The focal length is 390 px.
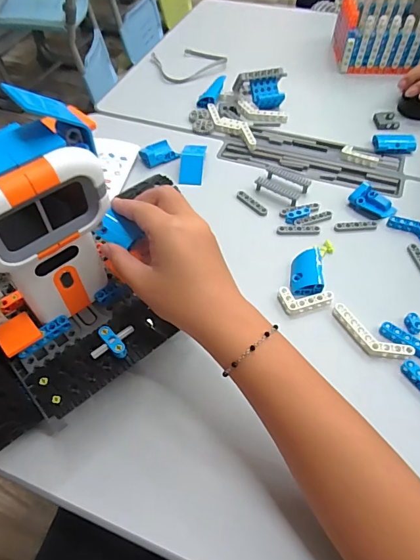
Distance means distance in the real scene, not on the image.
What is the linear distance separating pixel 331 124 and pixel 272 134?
0.087m

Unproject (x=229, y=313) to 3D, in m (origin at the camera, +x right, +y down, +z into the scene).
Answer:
(0.013, 0.023, 0.267)

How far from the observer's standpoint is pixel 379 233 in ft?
1.537

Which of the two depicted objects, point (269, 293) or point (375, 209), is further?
point (375, 209)

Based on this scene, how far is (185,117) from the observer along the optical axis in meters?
0.613

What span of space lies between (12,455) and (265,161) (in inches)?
17.87

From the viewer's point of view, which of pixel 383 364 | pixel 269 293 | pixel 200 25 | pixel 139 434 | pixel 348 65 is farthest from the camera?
pixel 200 25

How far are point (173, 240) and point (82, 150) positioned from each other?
0.259 ft

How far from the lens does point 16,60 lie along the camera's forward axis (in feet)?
6.649

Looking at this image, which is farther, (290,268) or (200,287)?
(290,268)

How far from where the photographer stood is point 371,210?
0.484 m

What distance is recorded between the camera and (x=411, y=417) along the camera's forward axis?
34.5cm

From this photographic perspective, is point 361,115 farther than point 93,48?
No

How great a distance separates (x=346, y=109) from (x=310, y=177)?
16.1cm

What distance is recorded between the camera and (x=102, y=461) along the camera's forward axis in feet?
1.041

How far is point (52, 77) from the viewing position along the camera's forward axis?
1.839 m

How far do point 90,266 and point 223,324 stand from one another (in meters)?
0.132

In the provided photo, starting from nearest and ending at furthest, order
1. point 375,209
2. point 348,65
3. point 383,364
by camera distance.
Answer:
1. point 383,364
2. point 375,209
3. point 348,65

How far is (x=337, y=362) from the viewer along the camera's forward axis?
0.377 m

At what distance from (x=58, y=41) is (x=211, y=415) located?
2.043m

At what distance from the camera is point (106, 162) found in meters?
0.522

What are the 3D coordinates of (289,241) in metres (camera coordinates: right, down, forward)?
(0.090, -0.042, 0.461)

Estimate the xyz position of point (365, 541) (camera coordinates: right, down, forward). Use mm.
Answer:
(94, 159, 232)
